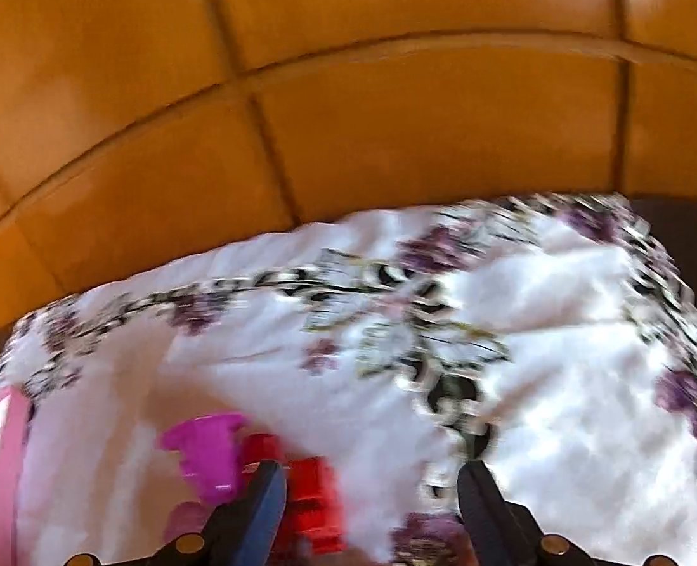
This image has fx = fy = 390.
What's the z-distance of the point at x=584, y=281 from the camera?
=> Its depth is about 25.1cm.
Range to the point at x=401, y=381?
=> Estimated at 22.6cm.
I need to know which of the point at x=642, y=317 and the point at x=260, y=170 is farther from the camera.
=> The point at x=260, y=170 is further away.
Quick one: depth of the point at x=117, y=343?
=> Roughly 32.6cm from the viewpoint.
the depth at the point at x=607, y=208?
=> 31.3cm.
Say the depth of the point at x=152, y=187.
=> 41.2cm from the camera.
